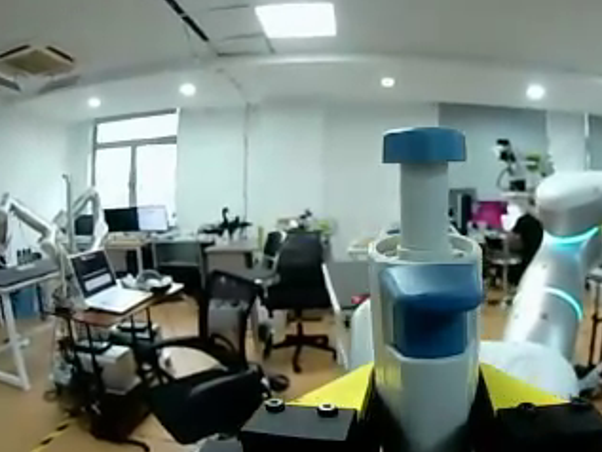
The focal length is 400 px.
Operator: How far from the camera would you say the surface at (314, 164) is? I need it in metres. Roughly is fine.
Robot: Roughly 5.31 metres
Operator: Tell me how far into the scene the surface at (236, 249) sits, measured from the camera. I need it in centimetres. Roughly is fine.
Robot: Roughly 399 centimetres
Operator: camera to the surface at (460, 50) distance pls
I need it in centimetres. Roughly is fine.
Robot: Roughly 338 centimetres
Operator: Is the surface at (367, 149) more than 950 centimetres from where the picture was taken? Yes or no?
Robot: No
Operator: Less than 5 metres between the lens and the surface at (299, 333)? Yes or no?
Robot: Yes
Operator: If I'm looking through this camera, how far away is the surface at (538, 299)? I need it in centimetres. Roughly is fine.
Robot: Roughly 45 centimetres
